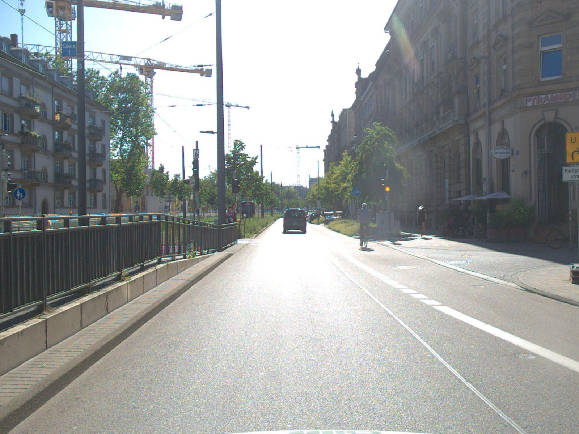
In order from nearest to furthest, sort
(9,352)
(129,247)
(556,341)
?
1. (9,352)
2. (556,341)
3. (129,247)

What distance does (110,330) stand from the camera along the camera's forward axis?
22.4 ft

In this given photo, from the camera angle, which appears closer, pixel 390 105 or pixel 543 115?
pixel 543 115

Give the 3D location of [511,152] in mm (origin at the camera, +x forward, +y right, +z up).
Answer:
(26931, 10361, 2877)

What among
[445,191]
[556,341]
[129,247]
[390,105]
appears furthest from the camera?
[390,105]

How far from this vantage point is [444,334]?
7349 millimetres

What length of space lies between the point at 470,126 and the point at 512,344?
28.5m

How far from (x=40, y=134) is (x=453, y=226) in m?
45.2

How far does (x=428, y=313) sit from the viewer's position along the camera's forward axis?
8.98 metres

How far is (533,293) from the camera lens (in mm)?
10901

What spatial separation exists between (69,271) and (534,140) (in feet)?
76.1

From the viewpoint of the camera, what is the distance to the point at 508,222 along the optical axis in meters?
25.4

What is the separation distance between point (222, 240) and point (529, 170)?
1390cm

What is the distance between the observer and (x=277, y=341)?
683 centimetres

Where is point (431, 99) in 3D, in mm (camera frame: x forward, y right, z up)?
(43487, 10671, 8409)

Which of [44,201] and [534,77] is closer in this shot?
[534,77]

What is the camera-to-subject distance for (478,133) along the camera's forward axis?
3197cm

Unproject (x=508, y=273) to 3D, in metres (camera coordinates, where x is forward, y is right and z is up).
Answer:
(13.77, 5.22, -1.29)

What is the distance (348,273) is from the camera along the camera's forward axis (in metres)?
14.3

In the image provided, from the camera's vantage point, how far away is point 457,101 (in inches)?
1342

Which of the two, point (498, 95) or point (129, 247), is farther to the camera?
point (498, 95)

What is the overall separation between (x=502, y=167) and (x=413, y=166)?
19383 mm

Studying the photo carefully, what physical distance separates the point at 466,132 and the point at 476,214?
6.38m
